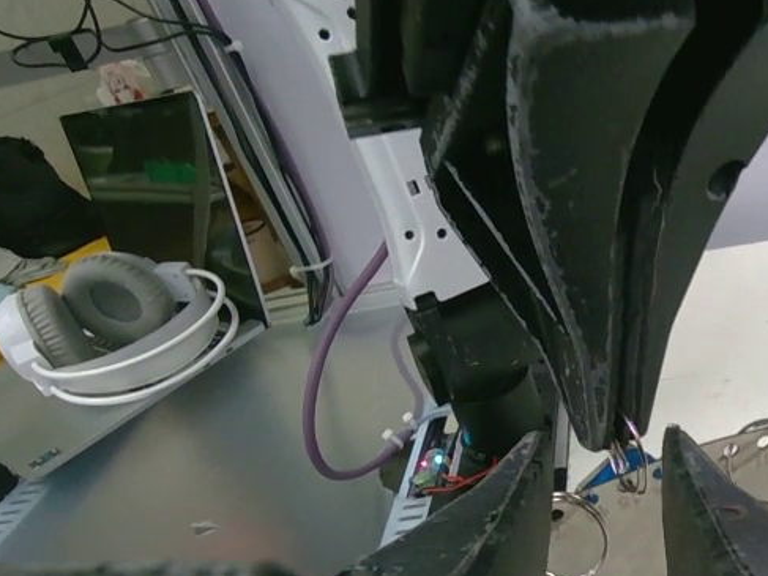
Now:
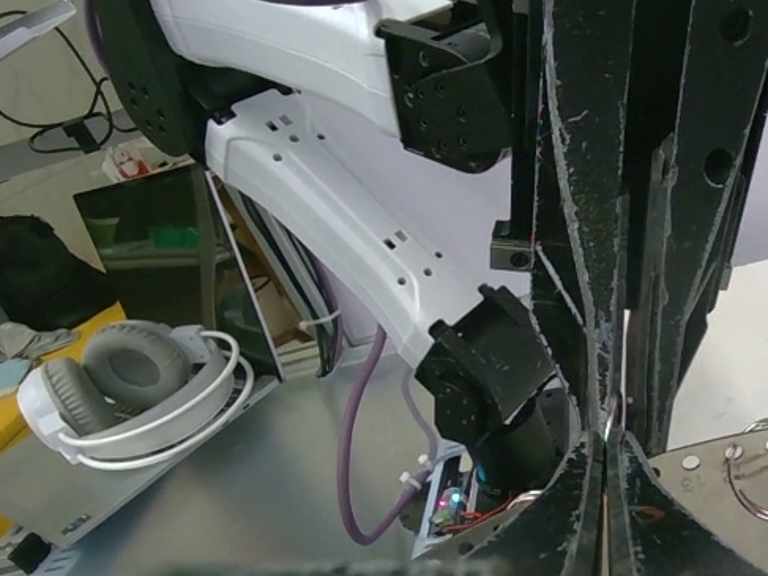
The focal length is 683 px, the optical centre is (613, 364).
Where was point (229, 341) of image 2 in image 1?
[215, 281]
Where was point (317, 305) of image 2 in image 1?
[309, 252]
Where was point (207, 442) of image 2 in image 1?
[187, 383]
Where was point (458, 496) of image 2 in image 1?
[441, 458]
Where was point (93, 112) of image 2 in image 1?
[82, 28]
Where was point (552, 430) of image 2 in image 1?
[542, 397]
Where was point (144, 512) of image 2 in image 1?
[117, 450]
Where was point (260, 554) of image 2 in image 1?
[234, 502]
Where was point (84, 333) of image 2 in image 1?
[69, 263]
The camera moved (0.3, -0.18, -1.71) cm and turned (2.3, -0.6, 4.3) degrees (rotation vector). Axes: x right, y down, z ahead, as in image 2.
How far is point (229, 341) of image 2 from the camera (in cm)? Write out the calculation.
Same point in image 1: (215, 281)
Lens distortion: small
Corrected for the turn = (215, 281) rotated by (-2.3, 0.6, -4.3) degrees = (222, 339)
Shift in x = 222 - 229 = -7 px, too small to triangulate
Depth by eye ≈ 72.7 cm
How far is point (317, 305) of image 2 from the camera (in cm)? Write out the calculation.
Same point in image 1: (309, 252)
Lens distortion: small
Corrected for the turn = (309, 252) rotated by (-2.3, 0.6, -4.3) degrees = (313, 303)
Shift in x = 313 - 317 = -4 px, too small to triangulate
Depth by eye ≈ 76.3 cm
